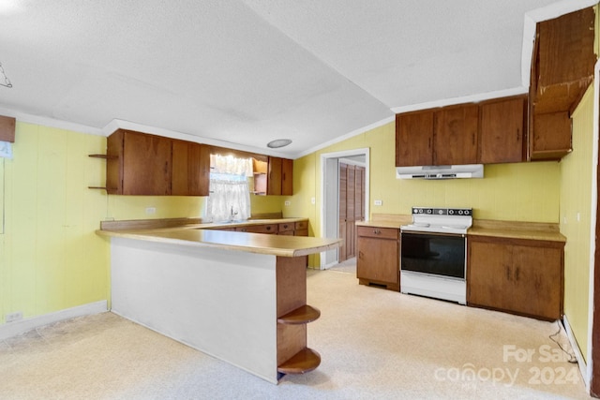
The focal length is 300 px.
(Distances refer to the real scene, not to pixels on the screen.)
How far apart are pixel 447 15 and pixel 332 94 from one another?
1.46 meters

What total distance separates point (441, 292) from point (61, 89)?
432 cm

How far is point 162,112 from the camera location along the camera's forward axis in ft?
10.2

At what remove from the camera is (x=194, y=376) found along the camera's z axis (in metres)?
2.09

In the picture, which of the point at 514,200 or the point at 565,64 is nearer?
the point at 565,64

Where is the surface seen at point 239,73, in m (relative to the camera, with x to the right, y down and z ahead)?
(-0.52, -1.10, 2.60)

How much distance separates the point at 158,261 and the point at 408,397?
228 cm

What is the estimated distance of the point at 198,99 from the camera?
9.75ft

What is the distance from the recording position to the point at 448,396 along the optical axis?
1.87m

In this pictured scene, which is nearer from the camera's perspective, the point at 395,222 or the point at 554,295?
the point at 554,295

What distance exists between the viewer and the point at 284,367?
2.02 m

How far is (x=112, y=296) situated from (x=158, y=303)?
1.01m

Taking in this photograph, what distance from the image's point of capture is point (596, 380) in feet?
6.11

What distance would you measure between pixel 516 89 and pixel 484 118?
1.29 feet

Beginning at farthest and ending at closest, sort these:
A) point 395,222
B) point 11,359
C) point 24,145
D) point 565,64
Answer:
1. point 395,222
2. point 24,145
3. point 11,359
4. point 565,64

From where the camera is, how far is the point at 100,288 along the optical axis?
131 inches

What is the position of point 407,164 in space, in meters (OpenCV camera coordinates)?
(1.42, -0.47, 3.95)

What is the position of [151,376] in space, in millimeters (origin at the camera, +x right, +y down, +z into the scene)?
(-1042, 1236, 2098)

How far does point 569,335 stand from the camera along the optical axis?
2588 millimetres

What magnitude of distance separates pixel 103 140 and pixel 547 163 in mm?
5010

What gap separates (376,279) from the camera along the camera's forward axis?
4070 mm

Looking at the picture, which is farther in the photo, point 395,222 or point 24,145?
point 395,222

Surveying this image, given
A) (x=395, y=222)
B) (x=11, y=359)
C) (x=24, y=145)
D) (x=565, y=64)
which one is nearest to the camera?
(x=565, y=64)
